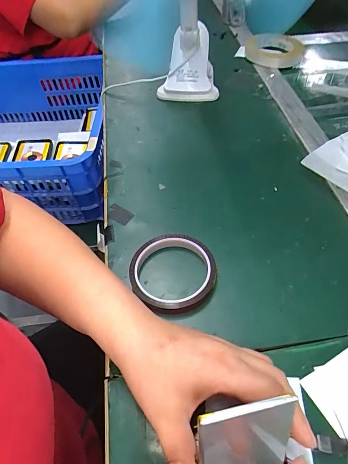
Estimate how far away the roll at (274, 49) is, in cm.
63.8
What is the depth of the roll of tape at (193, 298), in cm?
34.3
